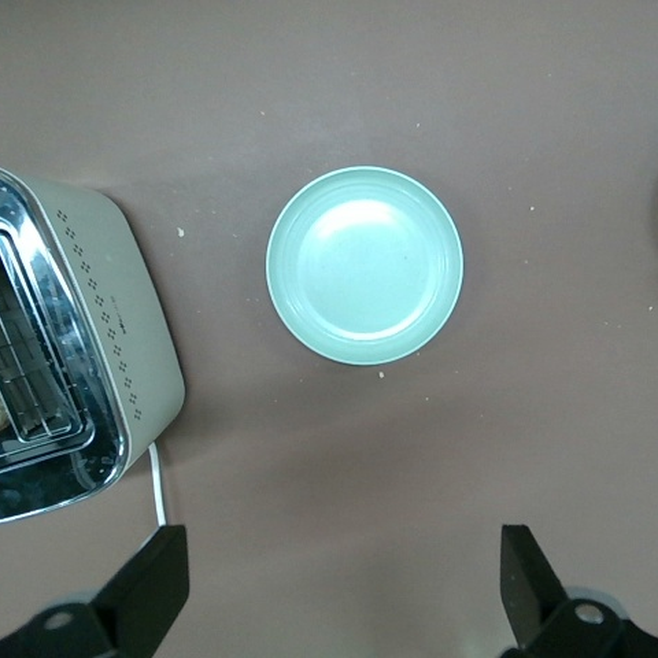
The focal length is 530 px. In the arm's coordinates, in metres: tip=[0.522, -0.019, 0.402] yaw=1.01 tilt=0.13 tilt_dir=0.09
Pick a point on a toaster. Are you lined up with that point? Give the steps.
Toaster: at (44, 284)
Going straight down, the gripper lands at: (340, 323)
Gap right in the picture ≈ -0.199 m
Gap up in the picture ≈ 0.064 m
Picture right, in the arm's axes = (cos(yaw), sin(yaw)) = (cos(1.01), sin(1.01)) = (0.532, 0.847)
Picture up, in the arm's axes = (-sin(yaw), cos(yaw)) = (-0.847, 0.532)
Move = gap right × picture right + gap up × picture up = -0.199 × (0.532, 0.847) + 0.064 × (-0.847, 0.532) = (-0.160, -0.135) m
Goal = tip + move = (0.522, -0.019) + (-0.160, -0.135) = (0.362, -0.154) m
Distance to move = √((-0.160)² + (-0.135)²) = 0.209 m
Lined up (within 0.02 m)? 0.209 ≥ 0.02, so no
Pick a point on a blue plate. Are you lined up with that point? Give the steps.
Blue plate: at (365, 261)
Going straight down, the gripper lands at: (340, 323)
Gap right in the picture ≈ 0.027 m
Gap up in the picture ≈ 0.064 m
Picture right, in the arm's axes = (cos(yaw), sin(yaw)) = (cos(1.01), sin(1.01)) = (0.532, 0.847)
Picture up, in the arm's axes = (-sin(yaw), cos(yaw)) = (-0.847, 0.532)
Move = gap right × picture right + gap up × picture up = 0.027 × (0.532, 0.847) + 0.064 × (-0.847, 0.532) = (-0.040, 0.057) m
Goal = tip + move = (0.522, -0.019) + (-0.040, 0.057) = (0.482, 0.038) m
Distance to move = √((-0.040)² + 0.057²) = 0.070 m
Lined up (within 0.02 m)? 0.070 ≥ 0.02, so no
